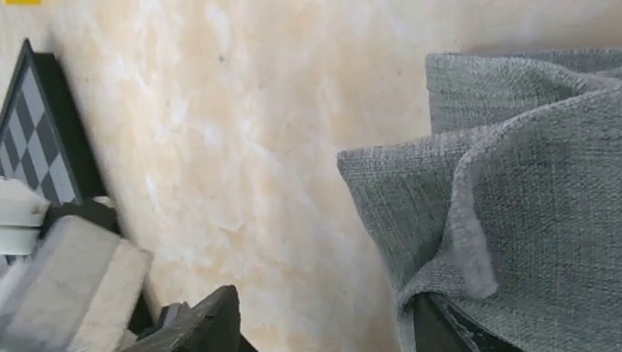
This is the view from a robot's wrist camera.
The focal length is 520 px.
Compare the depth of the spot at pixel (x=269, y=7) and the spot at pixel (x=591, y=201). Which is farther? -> The spot at pixel (x=269, y=7).
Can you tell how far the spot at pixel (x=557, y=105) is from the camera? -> 11.6 cm.
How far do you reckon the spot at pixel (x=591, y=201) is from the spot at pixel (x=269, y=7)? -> 15.9 cm.
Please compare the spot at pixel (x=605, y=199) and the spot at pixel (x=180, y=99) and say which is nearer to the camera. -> The spot at pixel (x=605, y=199).
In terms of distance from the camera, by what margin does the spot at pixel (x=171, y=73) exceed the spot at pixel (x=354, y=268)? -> 8.2 cm.
